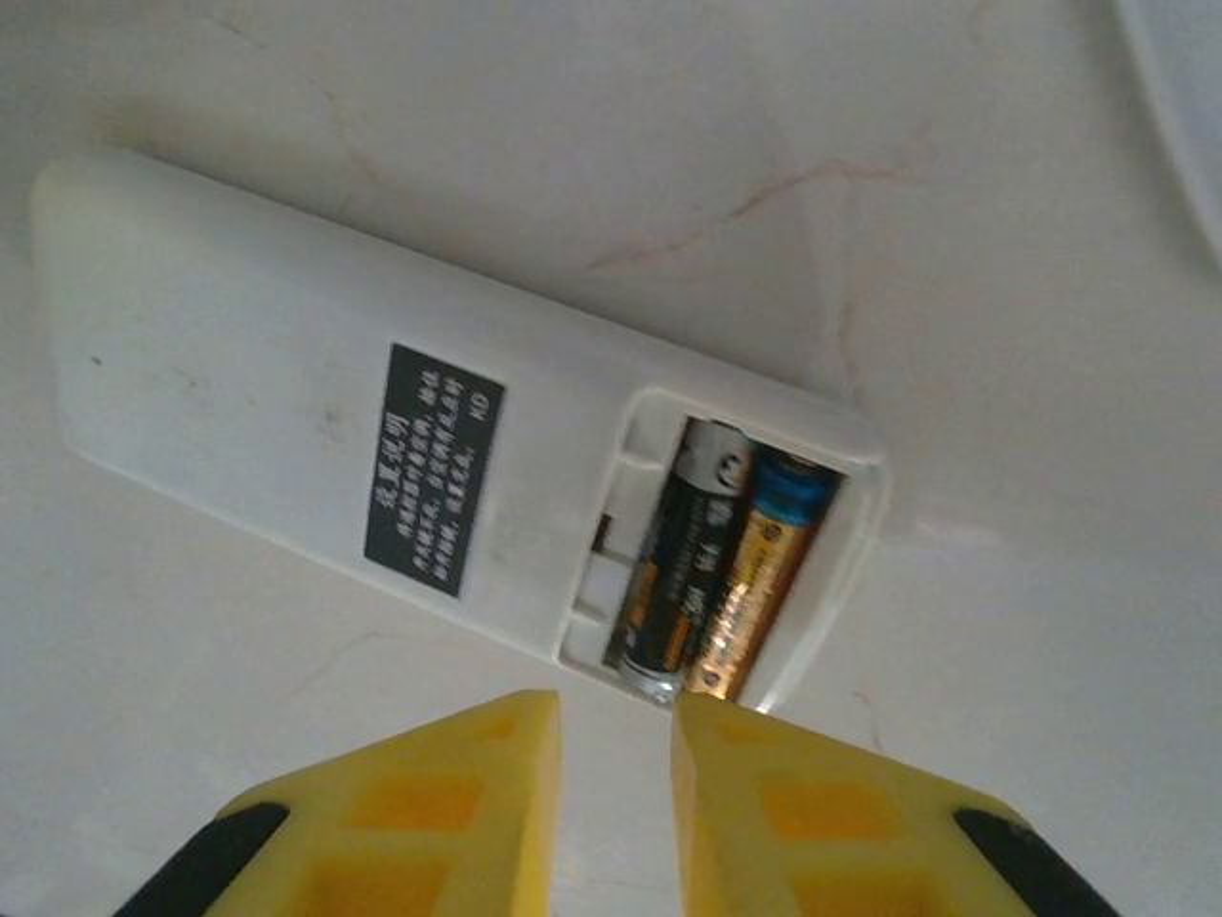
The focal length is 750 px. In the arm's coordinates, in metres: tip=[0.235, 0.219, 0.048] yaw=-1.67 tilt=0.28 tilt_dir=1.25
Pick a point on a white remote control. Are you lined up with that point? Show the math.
White remote control: pixel (287, 383)
Going straight down, the gripper lands at: (651, 640)
Gap right in the image: about -0.056 m
Gap up in the image: about 0.035 m
Image right, in the arm's axes = (cos(yaw), sin(yaw)) = (cos(-1.67), sin(-1.67)) = (-0.099, -0.995)
Image up, in the arm's axes = (-sin(yaw), cos(yaw)) = (0.995, -0.099)
Move = gap right * image right + gap up * image up = -0.056 * (-0.099, -0.995) + 0.035 * (0.995, -0.099) = (0.040, 0.052) m
Target = tip + move = (0.235, 0.219) + (0.040, 0.052) = (0.275, 0.271) m
Length of the move = sqrt(0.040^2 + 0.052^2) = 0.066 m
Lined up (within 0.02 m)? 0.066 >= 0.02, so no
